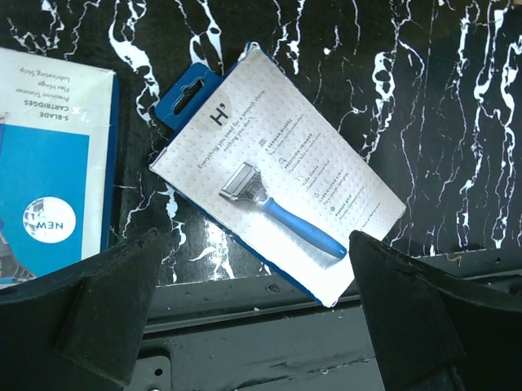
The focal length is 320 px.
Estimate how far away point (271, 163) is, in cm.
23.1
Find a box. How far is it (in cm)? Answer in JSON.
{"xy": [59, 105], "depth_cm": 18.3}
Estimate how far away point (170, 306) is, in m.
0.28
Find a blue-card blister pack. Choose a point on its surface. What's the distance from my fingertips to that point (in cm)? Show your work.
Where the fingertips would meet: at (258, 239), depth ~ 14.9 cm
Blue-card blister pack: at (253, 155), depth ~ 22.6 cm
Forward = object depth - fingertip depth = 22.6 - 14.9 = 7.7 cm
Right of the fingertips ~ -0.4 cm
Down from the fingertips ~ -5.0 cm
Total distance = sqrt(forward**2 + right**2 + down**2) = sqrt(7.7**2 + (-0.4)**2 + (-5.0)**2) = 9.2 cm
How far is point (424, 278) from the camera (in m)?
0.09
